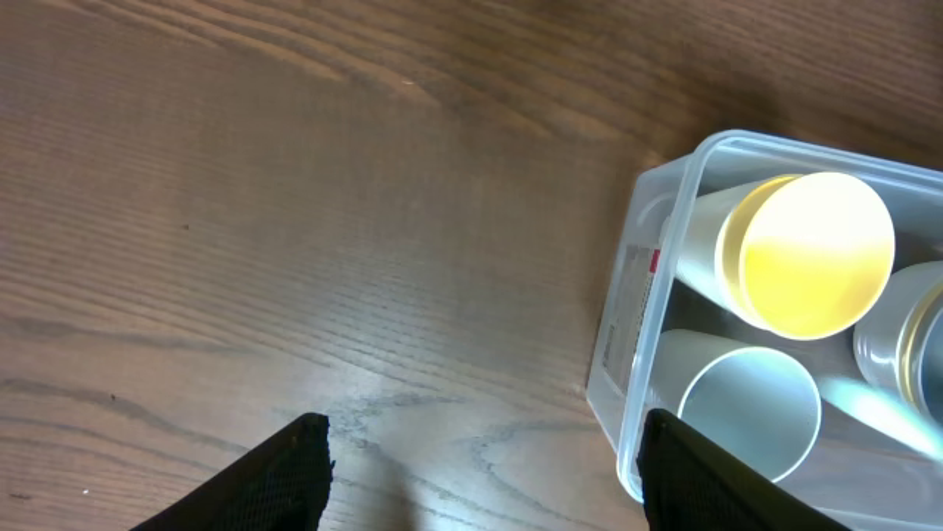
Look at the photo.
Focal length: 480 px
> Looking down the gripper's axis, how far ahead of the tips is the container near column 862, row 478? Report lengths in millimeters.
178 mm
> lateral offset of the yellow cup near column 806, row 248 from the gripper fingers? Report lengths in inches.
right by 6.3 in
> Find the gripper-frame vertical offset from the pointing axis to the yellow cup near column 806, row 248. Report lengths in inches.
down by 0.9 in
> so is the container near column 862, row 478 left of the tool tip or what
no
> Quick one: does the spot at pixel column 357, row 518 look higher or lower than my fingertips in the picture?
lower
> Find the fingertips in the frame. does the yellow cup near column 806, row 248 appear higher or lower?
higher
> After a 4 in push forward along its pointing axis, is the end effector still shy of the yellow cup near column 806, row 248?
yes
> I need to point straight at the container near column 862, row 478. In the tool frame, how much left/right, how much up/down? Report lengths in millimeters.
right by 289 mm and down by 226 mm
